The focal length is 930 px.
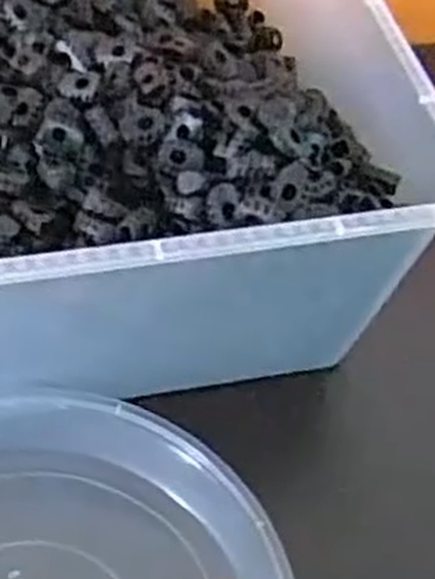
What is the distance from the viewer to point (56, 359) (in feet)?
1.465

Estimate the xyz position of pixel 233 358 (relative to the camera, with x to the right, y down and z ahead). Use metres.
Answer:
(0.008, 0.037, 0.488)

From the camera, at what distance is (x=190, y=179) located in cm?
43.2

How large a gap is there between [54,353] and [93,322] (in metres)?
0.027

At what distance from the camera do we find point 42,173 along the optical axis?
44.0 cm

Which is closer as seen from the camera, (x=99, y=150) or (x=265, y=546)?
(x=265, y=546)

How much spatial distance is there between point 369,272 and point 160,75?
0.142 m

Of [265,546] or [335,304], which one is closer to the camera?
[265,546]

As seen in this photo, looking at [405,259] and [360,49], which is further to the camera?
[360,49]

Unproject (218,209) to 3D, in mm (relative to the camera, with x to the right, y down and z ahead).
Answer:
(0, -34, 417)

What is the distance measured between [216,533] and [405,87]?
0.229 metres

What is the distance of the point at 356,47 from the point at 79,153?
157 mm

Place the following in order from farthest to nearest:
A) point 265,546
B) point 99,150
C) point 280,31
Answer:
point 280,31
point 99,150
point 265,546

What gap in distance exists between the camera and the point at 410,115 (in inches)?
17.78

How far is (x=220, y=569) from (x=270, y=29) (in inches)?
13.57

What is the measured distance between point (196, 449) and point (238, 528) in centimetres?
4.2

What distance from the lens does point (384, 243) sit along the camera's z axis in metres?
0.437

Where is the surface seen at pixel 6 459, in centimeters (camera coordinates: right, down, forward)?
(-10.5, 8.4, 45.1)

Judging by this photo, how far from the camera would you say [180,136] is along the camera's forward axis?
45.1 centimetres

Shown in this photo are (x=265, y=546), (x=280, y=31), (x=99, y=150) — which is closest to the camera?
(x=265, y=546)

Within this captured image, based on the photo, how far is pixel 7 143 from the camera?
0.449m

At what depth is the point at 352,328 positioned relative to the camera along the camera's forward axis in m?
0.486

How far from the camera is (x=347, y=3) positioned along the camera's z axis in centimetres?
50.9
